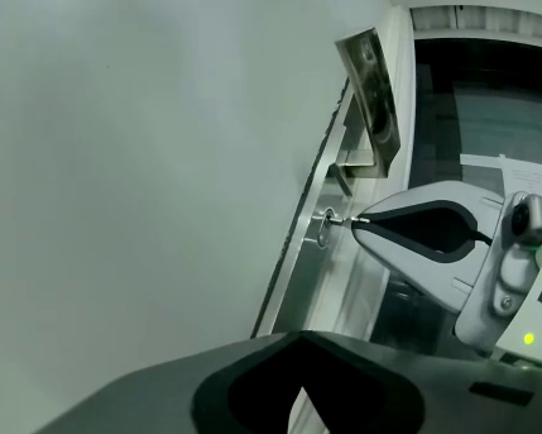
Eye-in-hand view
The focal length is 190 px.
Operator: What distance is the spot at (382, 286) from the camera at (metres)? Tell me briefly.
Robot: The distance between the lens and the spot at (382, 286) is 0.242 m.
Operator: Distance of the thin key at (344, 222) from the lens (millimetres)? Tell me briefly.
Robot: The range from the camera to the thin key at (344, 222) is 175 mm.
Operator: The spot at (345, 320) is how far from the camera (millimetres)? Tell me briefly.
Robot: The spot at (345, 320) appears at a camera distance of 192 mm.
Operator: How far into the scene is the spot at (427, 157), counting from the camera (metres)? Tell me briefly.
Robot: The spot at (427, 157) sits 0.547 m from the camera.
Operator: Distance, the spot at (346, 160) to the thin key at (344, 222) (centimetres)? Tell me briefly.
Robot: The distance of the spot at (346, 160) from the thin key at (344, 222) is about 6.5 cm.
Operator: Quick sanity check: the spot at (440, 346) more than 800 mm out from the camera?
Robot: no
